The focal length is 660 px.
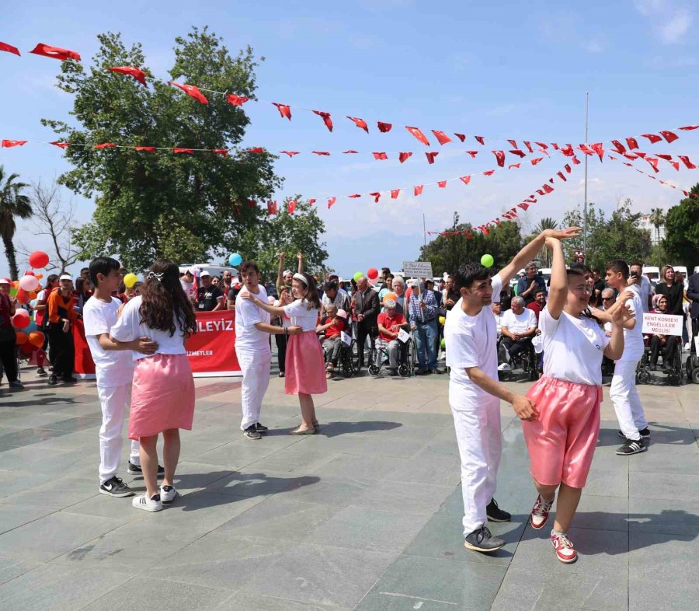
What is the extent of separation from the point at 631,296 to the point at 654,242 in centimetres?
7646

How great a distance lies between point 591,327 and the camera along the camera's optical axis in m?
3.89

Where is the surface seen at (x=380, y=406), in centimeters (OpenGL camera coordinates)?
(42, -134, -873)

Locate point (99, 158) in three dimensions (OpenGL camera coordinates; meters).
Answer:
(-11.20, 6.60, -29.38)

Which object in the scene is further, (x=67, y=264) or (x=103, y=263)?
(x=67, y=264)

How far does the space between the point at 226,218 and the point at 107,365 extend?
27.5 meters

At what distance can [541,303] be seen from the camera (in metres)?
11.2

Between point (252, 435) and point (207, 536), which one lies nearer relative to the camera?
point (207, 536)

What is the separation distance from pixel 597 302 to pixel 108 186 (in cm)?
2525

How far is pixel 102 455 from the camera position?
5.32 meters

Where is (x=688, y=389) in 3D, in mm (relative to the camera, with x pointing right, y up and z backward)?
(4816, -1197, -9305)

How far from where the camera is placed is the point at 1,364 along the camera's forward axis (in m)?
10.7

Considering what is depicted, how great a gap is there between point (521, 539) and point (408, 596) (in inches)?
41.3

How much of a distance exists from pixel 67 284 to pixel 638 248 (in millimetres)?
49657

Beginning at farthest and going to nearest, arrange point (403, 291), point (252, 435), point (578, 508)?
1. point (403, 291)
2. point (252, 435)
3. point (578, 508)

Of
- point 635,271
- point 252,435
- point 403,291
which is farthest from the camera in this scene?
point 403,291

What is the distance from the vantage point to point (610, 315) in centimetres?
400

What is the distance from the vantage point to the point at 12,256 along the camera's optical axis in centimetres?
3809

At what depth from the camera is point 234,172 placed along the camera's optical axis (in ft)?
103

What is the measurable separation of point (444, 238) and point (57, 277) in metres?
55.4

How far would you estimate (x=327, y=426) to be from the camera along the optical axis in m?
7.55

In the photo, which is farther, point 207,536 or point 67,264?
point 67,264

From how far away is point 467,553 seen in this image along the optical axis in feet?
12.9
